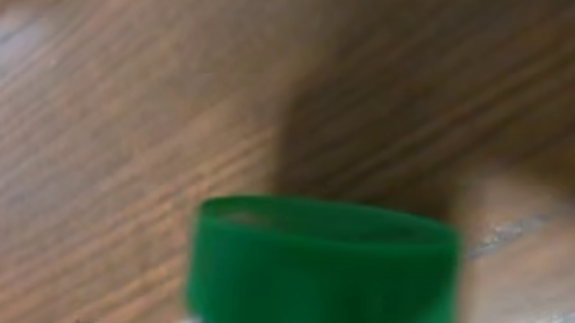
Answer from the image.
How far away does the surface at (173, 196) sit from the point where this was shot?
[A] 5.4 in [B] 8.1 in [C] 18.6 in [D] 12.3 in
B
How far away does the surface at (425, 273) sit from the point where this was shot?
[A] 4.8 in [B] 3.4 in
A
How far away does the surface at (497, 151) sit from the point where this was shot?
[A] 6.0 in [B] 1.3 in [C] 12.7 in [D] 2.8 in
A
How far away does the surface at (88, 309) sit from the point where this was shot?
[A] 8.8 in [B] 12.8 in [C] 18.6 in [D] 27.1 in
A
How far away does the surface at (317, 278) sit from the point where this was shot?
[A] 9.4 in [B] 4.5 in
B
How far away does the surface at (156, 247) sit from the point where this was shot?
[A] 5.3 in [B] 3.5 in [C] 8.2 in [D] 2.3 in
C
